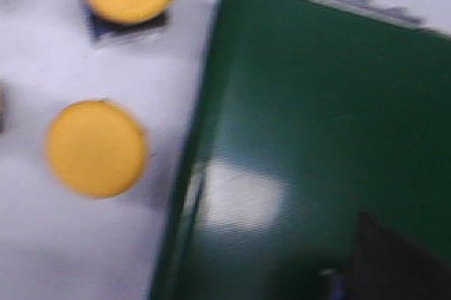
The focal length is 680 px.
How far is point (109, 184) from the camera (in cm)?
25.7
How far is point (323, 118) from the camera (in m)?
0.268
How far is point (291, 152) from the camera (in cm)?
26.7
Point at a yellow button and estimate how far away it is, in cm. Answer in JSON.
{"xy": [96, 145], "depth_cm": 25.7}
